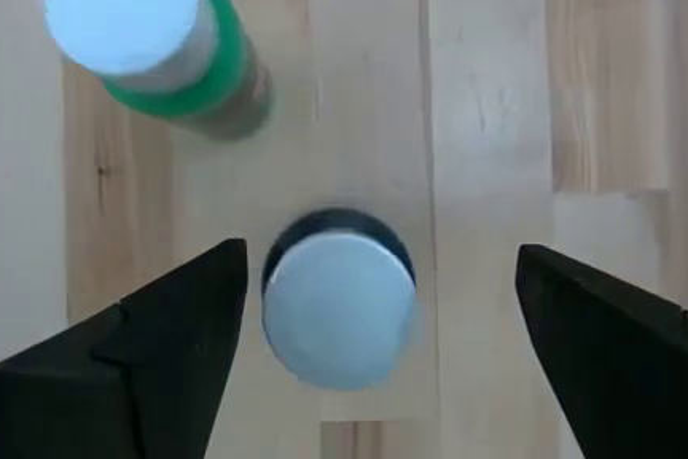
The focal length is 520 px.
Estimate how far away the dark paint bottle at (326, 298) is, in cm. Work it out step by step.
Actual span ≈ 2.6 cm
Endpoints: (261, 298), (414, 298)
Span in the image = 414 - 261 = 153 px
Depth = focal length × actual span / span in the image = 520 × 2.6 / 153 = 8.8 cm
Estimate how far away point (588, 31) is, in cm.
18.9
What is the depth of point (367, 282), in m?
0.09
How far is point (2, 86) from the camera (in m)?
0.19
